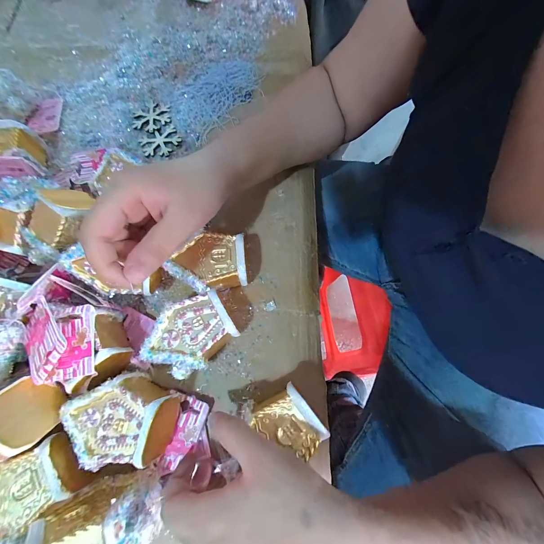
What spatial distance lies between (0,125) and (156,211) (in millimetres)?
297

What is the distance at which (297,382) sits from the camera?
26.3cm

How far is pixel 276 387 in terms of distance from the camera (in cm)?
26.1

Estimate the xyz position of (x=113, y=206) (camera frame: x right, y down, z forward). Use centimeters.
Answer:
(-10.3, -4.3, 16.8)

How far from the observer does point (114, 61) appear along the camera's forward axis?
15.55 inches

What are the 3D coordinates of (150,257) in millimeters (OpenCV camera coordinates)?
(-87, -10, 184)

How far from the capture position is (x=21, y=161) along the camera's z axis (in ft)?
0.907

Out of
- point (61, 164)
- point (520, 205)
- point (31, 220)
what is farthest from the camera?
point (61, 164)

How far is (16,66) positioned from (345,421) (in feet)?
2.573

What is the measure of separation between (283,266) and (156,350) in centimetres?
15.6

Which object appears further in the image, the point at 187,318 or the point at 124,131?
the point at 124,131

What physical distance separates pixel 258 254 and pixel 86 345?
0.185 metres

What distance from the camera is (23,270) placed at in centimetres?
29.6

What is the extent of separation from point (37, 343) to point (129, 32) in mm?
481

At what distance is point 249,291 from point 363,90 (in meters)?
0.254

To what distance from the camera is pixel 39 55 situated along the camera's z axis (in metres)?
0.409

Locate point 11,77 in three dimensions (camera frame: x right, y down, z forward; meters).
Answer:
(-0.334, -0.249, 0.331)

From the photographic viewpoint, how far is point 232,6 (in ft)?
1.409

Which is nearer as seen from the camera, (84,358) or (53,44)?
(84,358)

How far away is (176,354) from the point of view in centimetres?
22.6

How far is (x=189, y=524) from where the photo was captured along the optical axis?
0.167 metres

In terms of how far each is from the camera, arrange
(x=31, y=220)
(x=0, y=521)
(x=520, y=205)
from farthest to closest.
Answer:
(x=31, y=220) > (x=0, y=521) > (x=520, y=205)

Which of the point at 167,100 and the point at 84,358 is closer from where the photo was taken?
the point at 84,358
